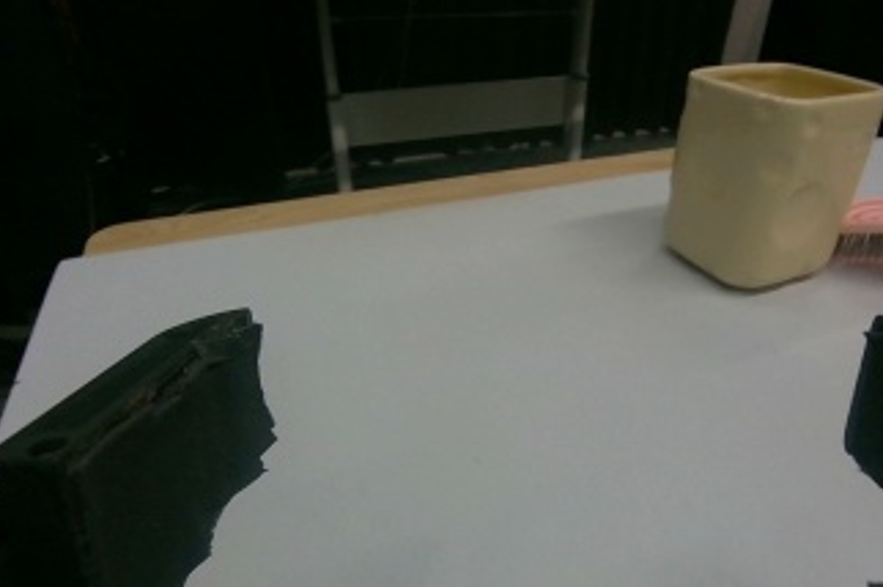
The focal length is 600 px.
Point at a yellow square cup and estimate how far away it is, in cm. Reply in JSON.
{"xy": [766, 176], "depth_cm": 30.6}
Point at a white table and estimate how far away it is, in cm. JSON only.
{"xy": [467, 325], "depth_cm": 31.7}
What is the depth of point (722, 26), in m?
2.201
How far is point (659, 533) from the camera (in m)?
0.211
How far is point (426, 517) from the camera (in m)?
0.216
